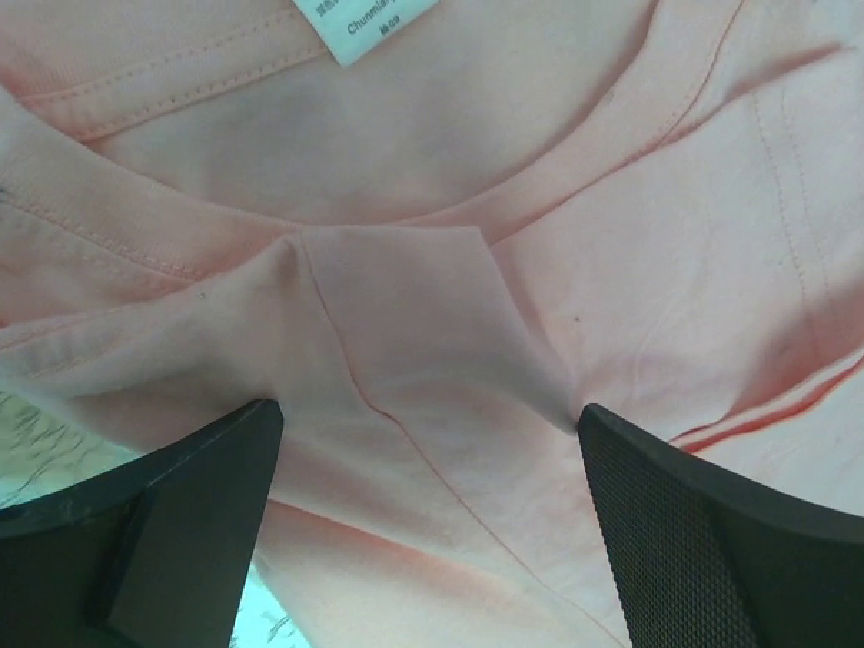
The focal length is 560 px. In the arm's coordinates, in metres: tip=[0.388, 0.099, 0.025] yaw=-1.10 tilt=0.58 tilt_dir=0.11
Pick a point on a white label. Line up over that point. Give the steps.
White label: at (352, 27)
Spot straight below the gripper: (423, 415)
Offset right in the image ≈ -0.014 m
Offset up in the image ≈ 0.092 m
Image right, in the arm's axes = (cos(yaw), sin(yaw)) = (cos(-1.10), sin(-1.10)) = (0.454, -0.891)
Image up, in the arm's axes = (-sin(yaw), cos(yaw)) = (0.891, 0.454)
Move = offset right * image right + offset up * image up = -0.014 * (0.454, -0.891) + 0.092 * (0.891, 0.454) = (0.076, 0.054) m
Target = tip + move = (0.388, 0.099) + (0.076, 0.054) = (0.464, 0.153) m
Distance to move = sqrt(0.076^2 + 0.054^2) = 0.093 m
Lined up before moving (within 0.02 m)? 0.093 >= 0.02, so no
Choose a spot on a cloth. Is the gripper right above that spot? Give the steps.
Cloth: at (385, 246)
Spot straight below the gripper: (423, 415)
Offset right in the image ≈ -0.009 m
Offset up in the image ≈ 0.045 m
Image right, in the arm's axes = (cos(yaw), sin(yaw)) = (cos(-1.10), sin(-1.10)) = (0.454, -0.891)
Image up, in the arm's axes = (-sin(yaw), cos(yaw)) = (0.891, 0.454)
Move = offset right * image right + offset up * image up = -0.009 * (0.454, -0.891) + 0.045 * (0.891, 0.454) = (0.036, 0.028) m
Target = tip + move = (0.388, 0.099) + (0.036, 0.028) = (0.424, 0.127) m
Distance to move = sqrt(0.036^2 + 0.028^2) = 0.046 m
Lined up (within 0.02 m)? 0.046 >= 0.02, so no
